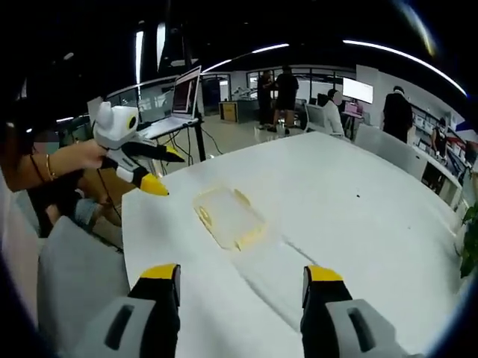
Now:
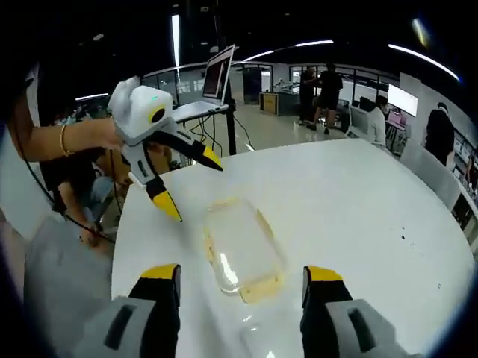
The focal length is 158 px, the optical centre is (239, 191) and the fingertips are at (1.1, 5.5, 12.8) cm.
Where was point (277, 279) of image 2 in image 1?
[260, 230]
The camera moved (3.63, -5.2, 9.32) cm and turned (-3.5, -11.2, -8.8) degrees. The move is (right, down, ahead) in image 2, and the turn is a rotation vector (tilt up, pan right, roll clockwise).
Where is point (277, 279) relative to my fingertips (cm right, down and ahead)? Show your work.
Same point in image 1: (260, 230)
Lens distortion: too large to triangulate
Depth by eye ≈ 19.5 cm
Right of the camera ≈ 5.3 cm
Down from the camera ≈ 12.6 cm
Offset = (right, down, depth) − fingertips = (5.3, 12.6, 19.5) − (1.1, 5.5, 12.8) = (4.2, 7.1, 6.7) cm
Would closing now pinch that exact spot? no
